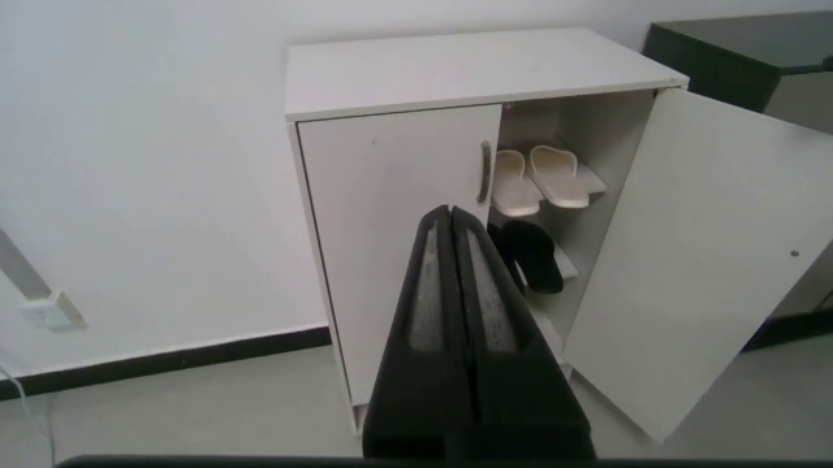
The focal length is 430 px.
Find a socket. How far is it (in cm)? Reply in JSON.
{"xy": [50, 312], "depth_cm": 82.4}
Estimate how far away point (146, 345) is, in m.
0.963
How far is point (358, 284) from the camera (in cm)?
60.9
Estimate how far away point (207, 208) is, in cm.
77.7
